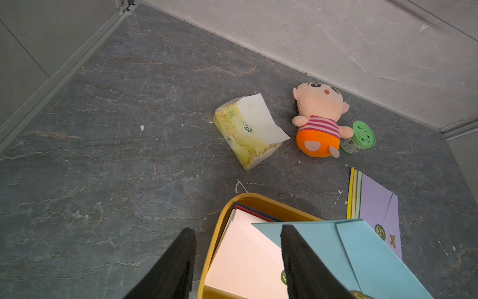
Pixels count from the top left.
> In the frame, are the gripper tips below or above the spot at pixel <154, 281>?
The gripper tips appear above the spot at pixel <154, 281> in the frame.
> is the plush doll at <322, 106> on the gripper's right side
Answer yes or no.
Yes
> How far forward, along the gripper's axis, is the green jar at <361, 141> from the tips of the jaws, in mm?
About 293 millimetres.
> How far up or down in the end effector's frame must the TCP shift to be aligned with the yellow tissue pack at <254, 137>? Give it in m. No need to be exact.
It's 0.05 metres down in the gripper's frame.
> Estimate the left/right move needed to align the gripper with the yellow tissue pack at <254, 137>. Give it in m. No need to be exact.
About 0.03 metres to the right.
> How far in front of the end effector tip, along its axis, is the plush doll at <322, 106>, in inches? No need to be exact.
It's 12 inches.
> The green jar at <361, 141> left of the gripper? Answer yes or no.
No
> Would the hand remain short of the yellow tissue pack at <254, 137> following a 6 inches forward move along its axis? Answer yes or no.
Yes
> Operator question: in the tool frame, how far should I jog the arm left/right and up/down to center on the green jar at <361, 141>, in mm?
The gripper should go 291 millimetres to the right and 89 millimetres down.
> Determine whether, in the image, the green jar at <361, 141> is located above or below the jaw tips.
The green jar at <361, 141> appears above the jaw tips in the image.
